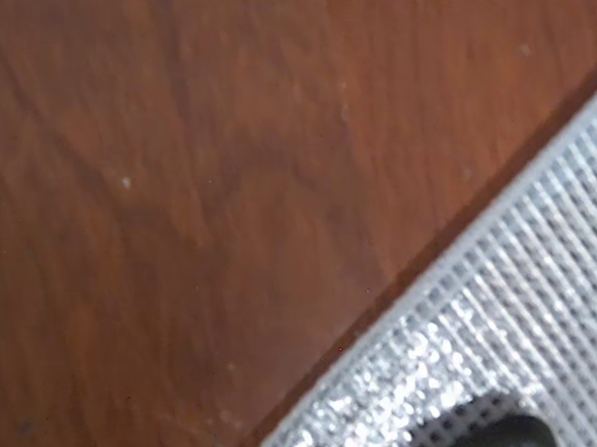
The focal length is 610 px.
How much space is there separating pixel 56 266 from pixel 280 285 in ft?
0.107

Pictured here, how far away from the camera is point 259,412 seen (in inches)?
3.72

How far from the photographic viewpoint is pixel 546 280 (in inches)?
4.04

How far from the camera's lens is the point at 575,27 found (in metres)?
0.103

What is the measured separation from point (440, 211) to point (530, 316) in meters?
0.023

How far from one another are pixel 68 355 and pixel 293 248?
3.6 cm

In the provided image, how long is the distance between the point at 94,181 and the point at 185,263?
1.7 cm

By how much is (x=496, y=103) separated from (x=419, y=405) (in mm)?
48

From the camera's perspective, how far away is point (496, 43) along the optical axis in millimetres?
101

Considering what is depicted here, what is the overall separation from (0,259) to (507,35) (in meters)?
0.084

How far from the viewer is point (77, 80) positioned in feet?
0.291

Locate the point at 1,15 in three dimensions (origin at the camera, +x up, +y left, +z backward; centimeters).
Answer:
(2.6, 4.0, -8.7)

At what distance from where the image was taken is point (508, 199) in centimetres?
10.1

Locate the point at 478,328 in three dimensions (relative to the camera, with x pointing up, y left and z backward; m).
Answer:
(-0.017, -0.030, -0.100)

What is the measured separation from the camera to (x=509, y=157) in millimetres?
102

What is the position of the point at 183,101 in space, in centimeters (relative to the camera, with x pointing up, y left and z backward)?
(1.6, 1.7, -9.2)

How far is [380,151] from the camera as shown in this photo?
9.7cm

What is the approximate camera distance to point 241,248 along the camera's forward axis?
3.69 inches
